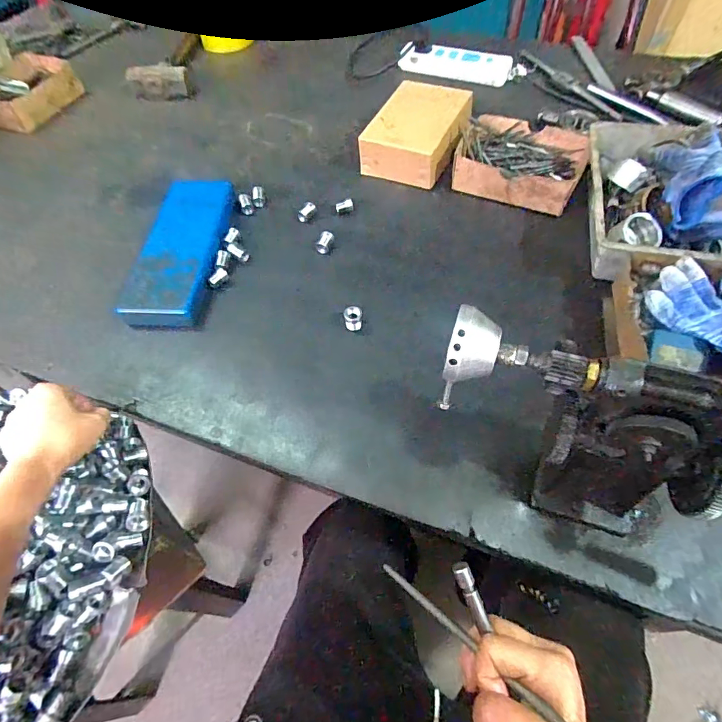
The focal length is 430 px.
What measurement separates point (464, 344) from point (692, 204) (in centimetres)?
38.6

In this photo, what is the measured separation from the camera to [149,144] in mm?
740

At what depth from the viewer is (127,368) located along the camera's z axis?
50.0cm

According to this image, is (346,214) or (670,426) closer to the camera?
(670,426)

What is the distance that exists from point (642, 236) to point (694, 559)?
1.144 feet

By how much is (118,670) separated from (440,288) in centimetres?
85.2

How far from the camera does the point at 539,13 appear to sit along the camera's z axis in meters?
1.270

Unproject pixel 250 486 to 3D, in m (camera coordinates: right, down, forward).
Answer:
(-0.247, 0.279, 0.969)

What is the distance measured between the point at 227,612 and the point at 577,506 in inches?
28.63

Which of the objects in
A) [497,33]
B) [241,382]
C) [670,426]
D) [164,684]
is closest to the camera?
[670,426]

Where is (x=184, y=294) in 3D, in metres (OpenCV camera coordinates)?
(-0.209, -0.078, 0.515)

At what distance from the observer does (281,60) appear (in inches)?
34.63

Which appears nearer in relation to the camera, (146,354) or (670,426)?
(670,426)

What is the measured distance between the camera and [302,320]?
1.734 ft

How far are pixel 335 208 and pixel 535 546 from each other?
492 mm

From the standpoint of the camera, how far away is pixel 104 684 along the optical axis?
74.6cm

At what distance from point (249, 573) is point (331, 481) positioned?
2.011 ft

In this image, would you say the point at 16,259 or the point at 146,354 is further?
the point at 16,259

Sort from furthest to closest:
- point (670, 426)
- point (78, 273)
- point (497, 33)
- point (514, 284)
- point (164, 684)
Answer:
point (497, 33) > point (164, 684) > point (78, 273) > point (514, 284) > point (670, 426)

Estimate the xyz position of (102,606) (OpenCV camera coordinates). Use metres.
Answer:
(-0.234, 0.223, 0.394)

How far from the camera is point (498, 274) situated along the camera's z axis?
554 mm

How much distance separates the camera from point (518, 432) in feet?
1.379

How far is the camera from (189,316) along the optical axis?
507mm
